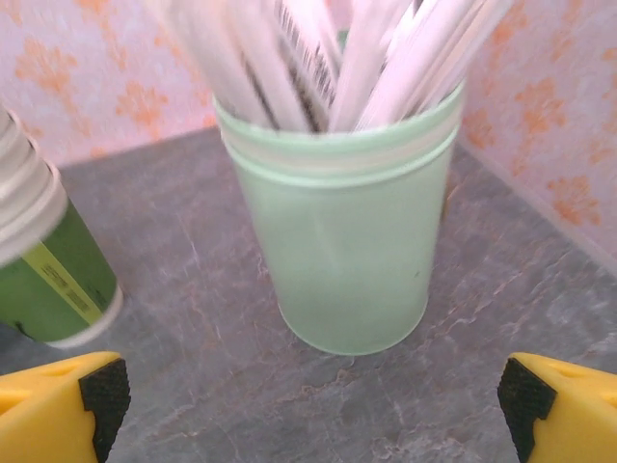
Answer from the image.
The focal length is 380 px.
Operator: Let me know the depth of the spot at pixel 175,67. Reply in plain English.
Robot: About 427 mm.
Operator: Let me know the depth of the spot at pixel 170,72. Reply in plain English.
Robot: About 429 mm.
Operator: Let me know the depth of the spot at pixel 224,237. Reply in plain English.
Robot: About 321 mm.
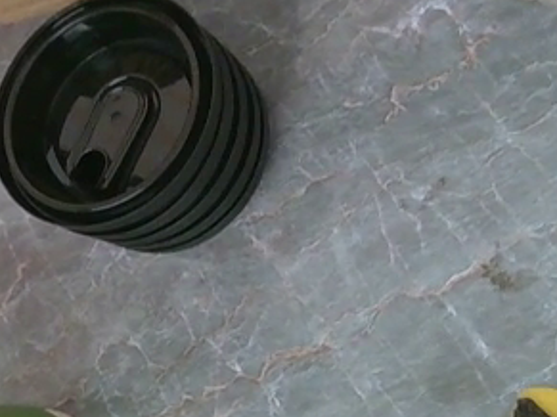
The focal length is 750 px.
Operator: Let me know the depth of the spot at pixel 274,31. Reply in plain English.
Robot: About 311 mm.
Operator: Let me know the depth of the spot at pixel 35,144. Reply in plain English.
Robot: About 277 mm.
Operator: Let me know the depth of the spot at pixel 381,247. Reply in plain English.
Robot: About 283 mm.
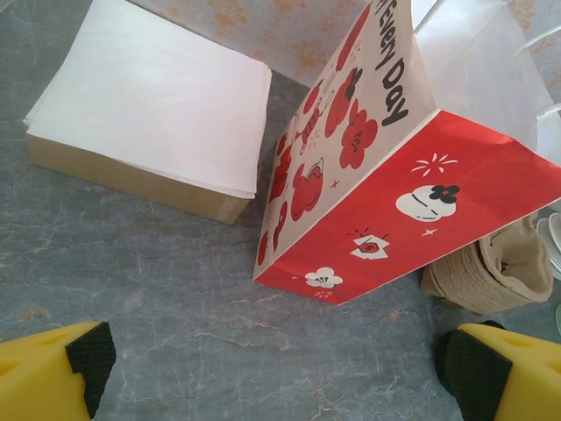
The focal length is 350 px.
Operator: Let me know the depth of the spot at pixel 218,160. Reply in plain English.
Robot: About 348 mm.
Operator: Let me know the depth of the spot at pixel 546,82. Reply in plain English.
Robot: About 540 mm.
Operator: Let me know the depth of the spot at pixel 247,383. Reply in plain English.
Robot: About 322 mm.
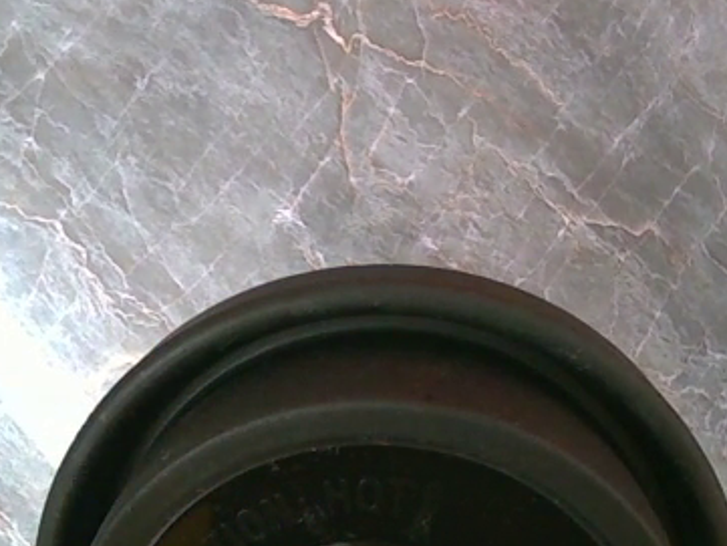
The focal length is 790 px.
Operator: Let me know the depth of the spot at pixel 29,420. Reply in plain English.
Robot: About 219 mm.
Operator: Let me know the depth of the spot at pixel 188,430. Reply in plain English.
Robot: About 83 mm.
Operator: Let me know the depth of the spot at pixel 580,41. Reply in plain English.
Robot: About 215 mm.
